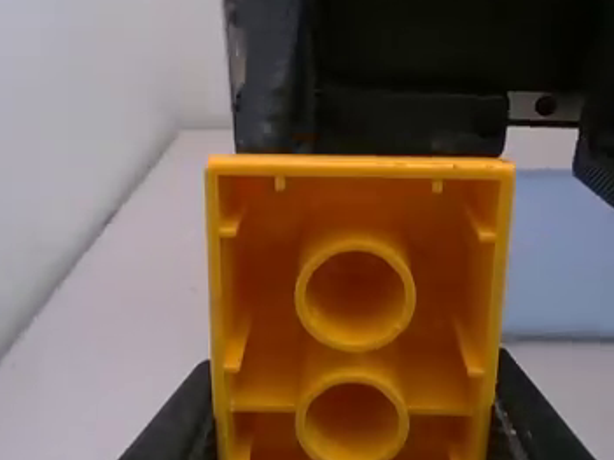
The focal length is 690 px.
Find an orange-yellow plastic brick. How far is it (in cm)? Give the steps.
Location: (357, 266)
Opposite edges: (212, 357), (495, 357)
Size in the image = 495 - 212 = 283 px
Actual size ≈ 3.0 cm
Depth = focal length × actual size / size in the image = 690 × 3.0 / 283 = 7.3 cm
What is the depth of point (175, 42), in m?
0.940
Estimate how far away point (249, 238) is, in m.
0.074
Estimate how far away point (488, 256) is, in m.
0.071
